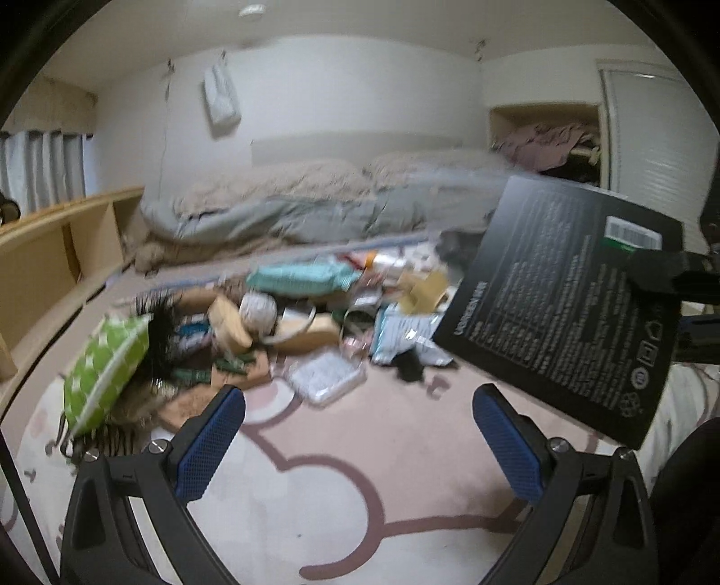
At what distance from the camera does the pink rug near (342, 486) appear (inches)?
Somewhere near 6.8 inches.
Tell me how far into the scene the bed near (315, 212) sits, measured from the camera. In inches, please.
Estimated at 31.8 inches.
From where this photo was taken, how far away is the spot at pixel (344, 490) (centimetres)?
About 16.8 centimetres.
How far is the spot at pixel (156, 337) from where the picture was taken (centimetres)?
Maybe 25.4 centimetres.
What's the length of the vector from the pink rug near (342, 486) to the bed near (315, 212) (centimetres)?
That's roughly 77.5 centimetres.
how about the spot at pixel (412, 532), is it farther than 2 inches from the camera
Yes.
